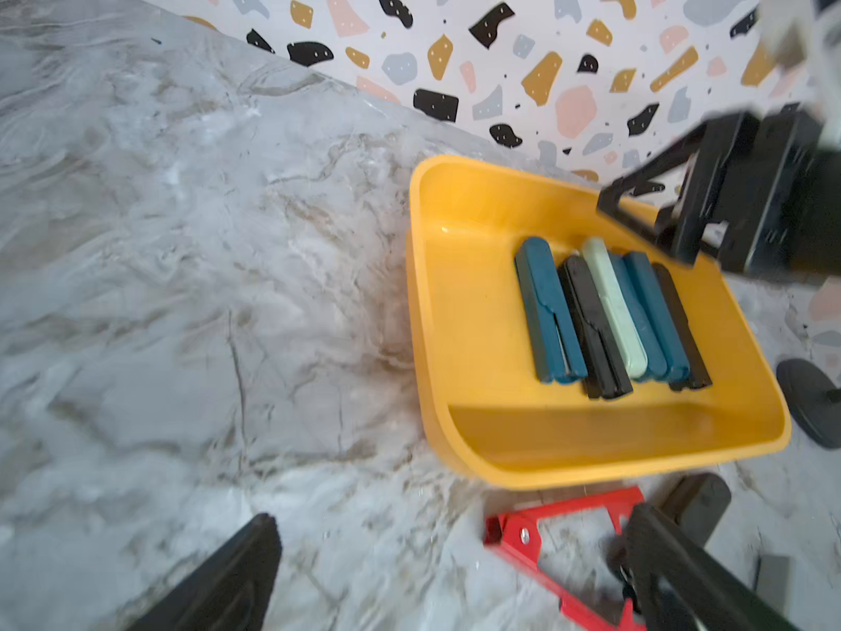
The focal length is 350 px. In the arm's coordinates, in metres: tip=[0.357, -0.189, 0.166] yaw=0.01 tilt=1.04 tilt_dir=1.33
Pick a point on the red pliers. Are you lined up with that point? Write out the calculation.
Red pliers: at (526, 538)
Spot straight below the gripper: (351, 537)
Error right in the image ≈ 0.108 m
Error up in the image ≈ -0.001 m
Image right, in the arm's axes = (cos(yaw), sin(yaw)) = (cos(0.01), sin(0.01)) = (1.000, 0.010)
Image up, in the arm's axes = (-sin(yaw), cos(yaw)) = (-0.010, 1.000)
Move = error right × image right + error up × image up = 0.108 × (1.000, 0.010) + (-0.001) × (-0.010, 1.000) = (0.108, 0.000) m
Target = tip + move = (0.357, -0.189) + (0.108, 0.000) = (0.465, -0.189) m
Distance to move = √(0.108² + 0.000²) = 0.108 m
Lined up (within 0.02 m)? 0.108 ≥ 0.02, so no
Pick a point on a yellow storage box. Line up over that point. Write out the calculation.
Yellow storage box: at (472, 339)
Spot straight below the gripper: (351, 537)
Error right in the image ≈ 0.083 m
Error up in the image ≈ 0.141 m
Image right, in the arm's axes = (cos(yaw), sin(yaw)) = (cos(0.01), sin(0.01)) = (1.000, 0.010)
Image up, in the arm's axes = (-sin(yaw), cos(yaw)) = (-0.010, 1.000)
Move = error right × image right + error up × image up = 0.083 × (1.000, 0.010) + 0.141 × (-0.010, 1.000) = (0.082, 0.142) m
Target = tip + move = (0.357, -0.189) + (0.082, 0.142) = (0.439, -0.047) m
Distance to move = √(0.082² + 0.142²) = 0.164 m
Lined up already (within 0.02 m)? 0.164 ≥ 0.02, so no
